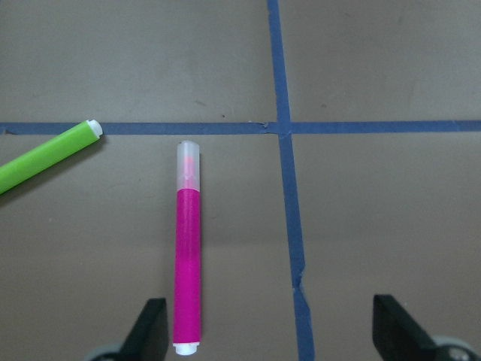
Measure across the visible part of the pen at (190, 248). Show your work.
Physical size ≈ 1.5 cm
Opposite edges: (176, 248), (200, 248)
Apparent size = 200 - 176 = 24 px
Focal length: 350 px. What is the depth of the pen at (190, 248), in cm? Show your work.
Distance from the camera = focal length * physical size / apparent size = 350 * 1.5 / 24 = 21.9 cm
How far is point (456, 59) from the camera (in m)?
0.299
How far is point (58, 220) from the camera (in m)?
0.235
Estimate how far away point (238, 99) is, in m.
0.275
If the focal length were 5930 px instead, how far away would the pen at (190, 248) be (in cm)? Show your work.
Distance from the camera = focal length * physical size / apparent size = 5930 * 1.5 / 24 = 370.6 cm
